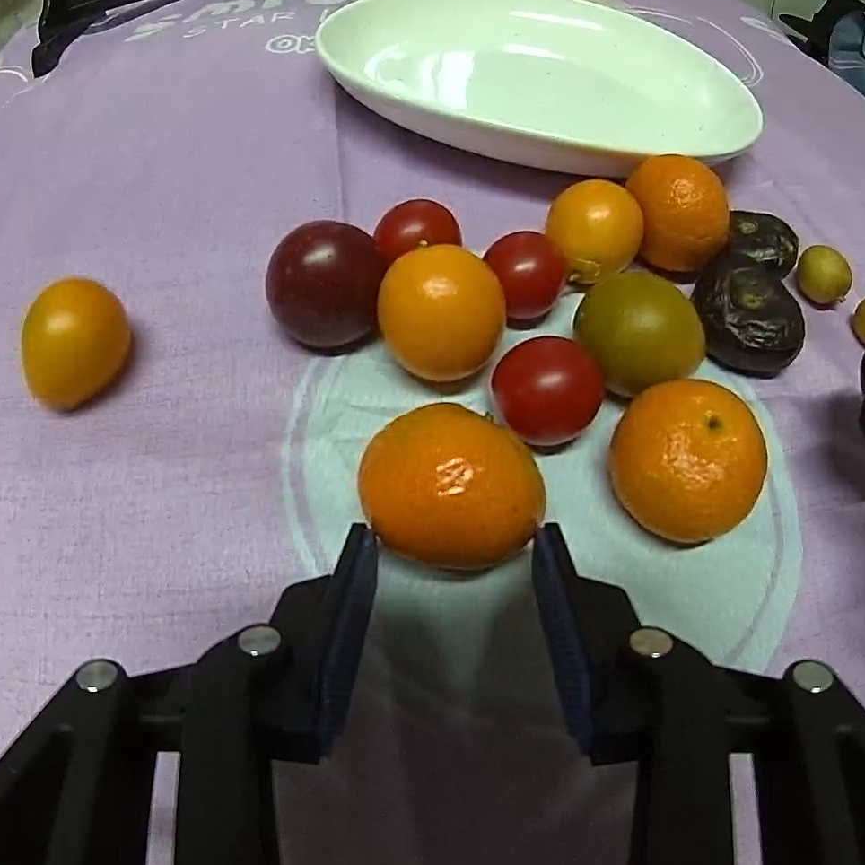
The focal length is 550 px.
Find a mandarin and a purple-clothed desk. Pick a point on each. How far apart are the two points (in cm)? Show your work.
Mandarin: at (451, 487), depth ≈ 11.6 cm
Purple-clothed desk: at (3, 546), depth ≈ 12.2 cm
Difference across the image ≈ 13.9 cm
Depth difference = 12.2 − 11.6 = 0.6 cm
Total distance = √(difference across the image² + depth difference²) = √(13.9² + 0.6²) = 13.9 cm
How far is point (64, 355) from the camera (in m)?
0.134
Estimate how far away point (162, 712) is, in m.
0.065
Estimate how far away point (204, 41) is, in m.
0.309
